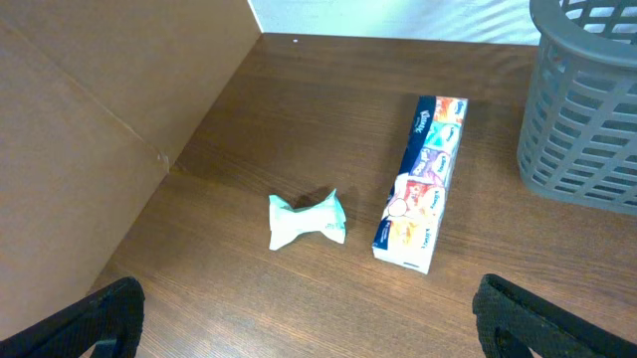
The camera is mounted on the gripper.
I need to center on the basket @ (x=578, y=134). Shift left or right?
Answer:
My answer: right.
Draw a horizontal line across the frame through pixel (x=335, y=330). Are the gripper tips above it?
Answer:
Yes.
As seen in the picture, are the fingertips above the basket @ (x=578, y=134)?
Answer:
No.
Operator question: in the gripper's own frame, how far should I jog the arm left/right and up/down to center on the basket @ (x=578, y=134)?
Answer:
The in-plane displacement from the gripper axis to the basket @ (x=578, y=134) amounts to 9.6 in to the right and 0.9 in down.
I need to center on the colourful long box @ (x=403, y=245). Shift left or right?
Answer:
My answer: right.
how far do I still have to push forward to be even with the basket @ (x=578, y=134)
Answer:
Still 8.6 in.
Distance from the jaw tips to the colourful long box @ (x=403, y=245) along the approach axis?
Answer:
About 10.1 in, forward only.
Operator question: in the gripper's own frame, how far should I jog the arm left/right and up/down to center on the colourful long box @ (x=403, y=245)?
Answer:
Move the gripper 4.1 in to the right and 7.1 in down.
